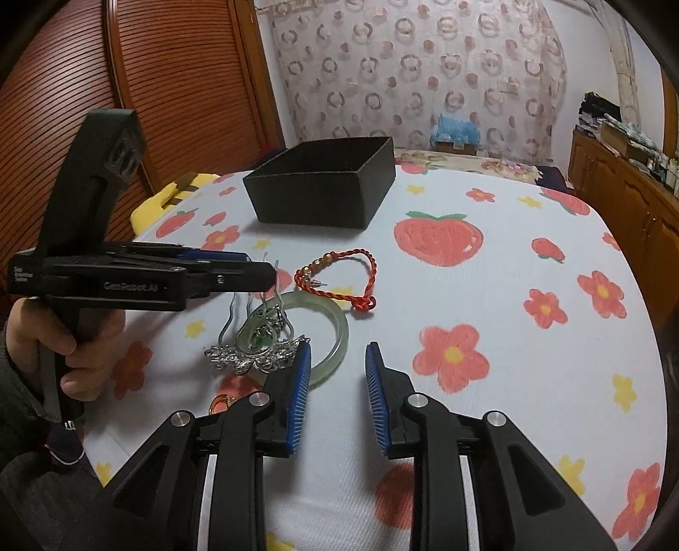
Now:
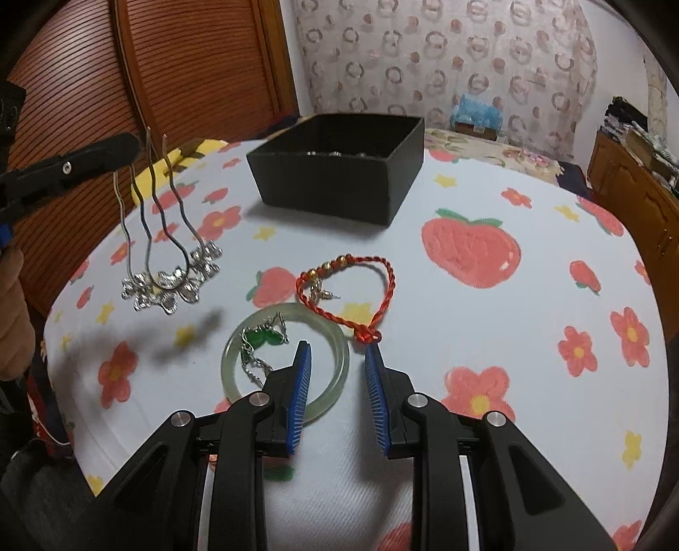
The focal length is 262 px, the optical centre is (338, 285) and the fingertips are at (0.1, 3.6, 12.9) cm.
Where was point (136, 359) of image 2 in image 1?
[149, 353]
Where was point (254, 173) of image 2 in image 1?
[250, 194]
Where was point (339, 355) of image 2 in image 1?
[339, 328]
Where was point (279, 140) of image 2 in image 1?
[268, 167]
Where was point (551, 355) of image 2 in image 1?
[518, 313]
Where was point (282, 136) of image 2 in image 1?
[271, 163]
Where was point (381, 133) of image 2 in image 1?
[355, 151]
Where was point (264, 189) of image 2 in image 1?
[259, 208]
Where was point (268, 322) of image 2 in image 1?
[272, 312]
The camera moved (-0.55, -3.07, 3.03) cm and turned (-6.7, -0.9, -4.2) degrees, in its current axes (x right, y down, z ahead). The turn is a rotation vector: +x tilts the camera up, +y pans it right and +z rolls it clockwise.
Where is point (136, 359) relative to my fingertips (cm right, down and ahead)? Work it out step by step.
Match in image 1: (149, 353)
Lens distortion: too large to triangulate
Depth ≈ 14.4 cm
Right of the camera ≈ -14.9 cm
Down from the camera ≈ 5.4 cm
From the fingertips = (right, down, depth) - fingertips = (-14.9, 5.4, 14.4) - (0.1, 3.6, 12.9) = (-15.0, 1.8, 1.5) cm
Between the fingers? no
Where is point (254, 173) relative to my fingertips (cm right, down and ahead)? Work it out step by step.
Match in image 1: (250, 194)
Lens distortion: too large to triangulate
Depth ≈ 21.1 cm
Right of the camera ≈ -7.5 cm
Down from the camera ≈ -10.1 cm
From the fingertips = (right, down, depth) - fingertips = (-7.5, -10.1, 21.1) - (0.1, 3.6, 12.9) = (-7.6, -13.7, 8.2) cm
Between the fingers? no
